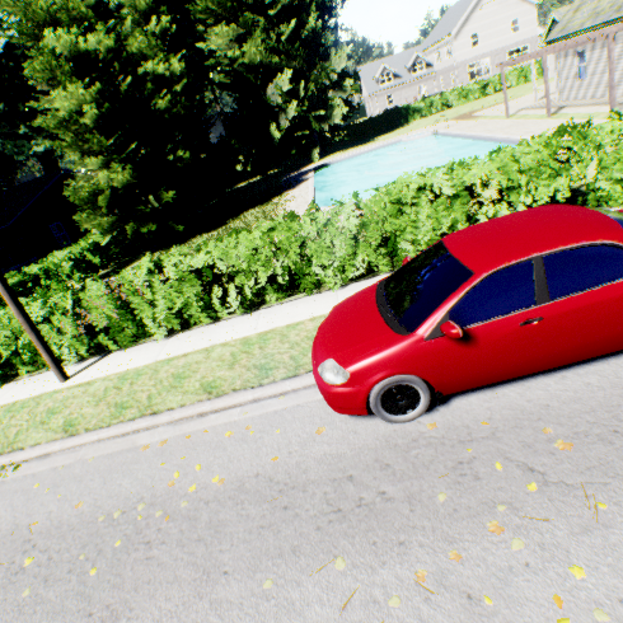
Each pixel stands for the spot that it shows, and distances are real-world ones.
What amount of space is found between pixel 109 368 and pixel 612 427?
29.2 ft

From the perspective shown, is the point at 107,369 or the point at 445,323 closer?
the point at 445,323

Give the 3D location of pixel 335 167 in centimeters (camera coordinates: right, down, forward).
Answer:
(203, -1254, 3462)

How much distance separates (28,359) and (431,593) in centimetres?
1017

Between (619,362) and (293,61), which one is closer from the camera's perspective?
(619,362)

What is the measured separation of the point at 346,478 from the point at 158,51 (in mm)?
33798

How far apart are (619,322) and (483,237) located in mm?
1673

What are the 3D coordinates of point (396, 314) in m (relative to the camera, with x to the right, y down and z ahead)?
(1.04, 0.03, 5.01)

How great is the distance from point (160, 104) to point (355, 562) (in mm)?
28625

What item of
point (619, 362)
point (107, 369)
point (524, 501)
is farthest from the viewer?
point (107, 369)

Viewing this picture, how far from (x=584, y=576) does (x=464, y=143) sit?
2650 cm

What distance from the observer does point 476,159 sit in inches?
343

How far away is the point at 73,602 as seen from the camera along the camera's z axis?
424cm

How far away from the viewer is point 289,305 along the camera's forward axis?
8.99 meters

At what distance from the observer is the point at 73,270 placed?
57.9 feet

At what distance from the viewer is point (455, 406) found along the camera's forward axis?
195 inches

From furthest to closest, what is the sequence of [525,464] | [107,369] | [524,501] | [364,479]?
[107,369] → [364,479] → [525,464] → [524,501]

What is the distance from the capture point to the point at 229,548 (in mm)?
4212

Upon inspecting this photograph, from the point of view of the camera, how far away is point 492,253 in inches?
179

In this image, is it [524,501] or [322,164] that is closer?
[524,501]

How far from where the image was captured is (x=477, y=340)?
4.44m

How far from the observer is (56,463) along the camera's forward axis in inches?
258

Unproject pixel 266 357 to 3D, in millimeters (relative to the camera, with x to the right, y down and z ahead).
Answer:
(-797, 801, 7224)
